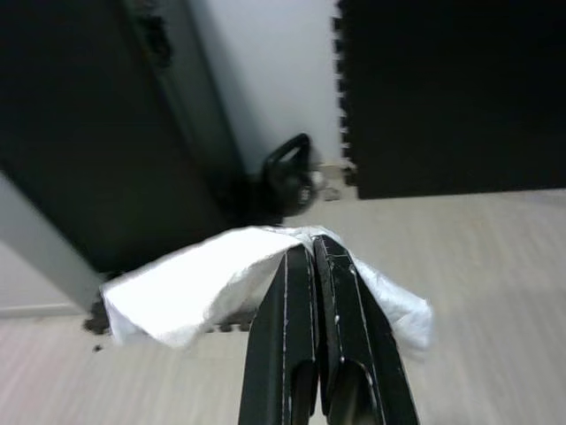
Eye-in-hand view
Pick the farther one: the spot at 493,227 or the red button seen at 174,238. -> not in this picture
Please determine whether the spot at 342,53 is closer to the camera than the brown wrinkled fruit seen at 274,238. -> not in the image
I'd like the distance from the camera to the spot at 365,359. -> 6.5 centimeters
